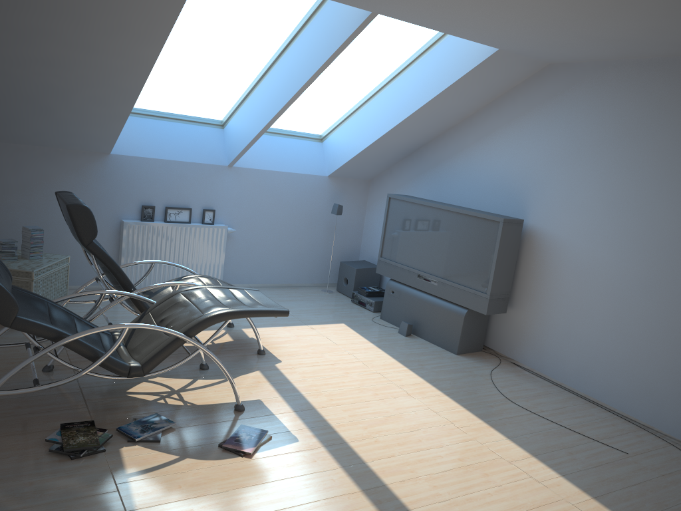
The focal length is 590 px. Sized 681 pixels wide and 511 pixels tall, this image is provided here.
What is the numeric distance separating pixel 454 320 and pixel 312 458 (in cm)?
278

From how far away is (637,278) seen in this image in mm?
4857

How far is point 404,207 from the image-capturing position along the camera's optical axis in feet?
21.8

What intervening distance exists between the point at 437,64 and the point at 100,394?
14.3 ft

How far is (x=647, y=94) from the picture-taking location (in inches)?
189

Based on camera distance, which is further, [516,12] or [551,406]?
[551,406]

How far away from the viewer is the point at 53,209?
6.16 metres

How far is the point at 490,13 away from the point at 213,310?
2.81 metres

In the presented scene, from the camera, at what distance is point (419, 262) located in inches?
255

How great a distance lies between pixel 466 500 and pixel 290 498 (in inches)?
40.3

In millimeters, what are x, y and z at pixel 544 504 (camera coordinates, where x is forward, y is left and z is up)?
(3472, -1200, -1466)

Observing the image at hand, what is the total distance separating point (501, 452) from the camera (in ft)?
13.3

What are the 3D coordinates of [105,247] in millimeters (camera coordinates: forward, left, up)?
(6509, 2595, 84)

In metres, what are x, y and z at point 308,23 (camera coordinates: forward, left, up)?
(5.38, 0.29, 2.11)

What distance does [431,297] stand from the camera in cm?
631

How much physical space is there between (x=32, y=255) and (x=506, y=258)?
14.6ft

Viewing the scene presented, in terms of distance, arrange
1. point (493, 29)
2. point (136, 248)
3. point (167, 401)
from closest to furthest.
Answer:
point (167, 401), point (493, 29), point (136, 248)

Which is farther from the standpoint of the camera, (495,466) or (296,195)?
(296,195)

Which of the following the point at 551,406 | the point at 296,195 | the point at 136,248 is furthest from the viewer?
the point at 296,195

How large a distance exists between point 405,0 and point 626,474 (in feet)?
11.7

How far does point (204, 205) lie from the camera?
6.99 m

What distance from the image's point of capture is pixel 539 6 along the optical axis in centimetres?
376

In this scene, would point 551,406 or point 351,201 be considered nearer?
point 551,406
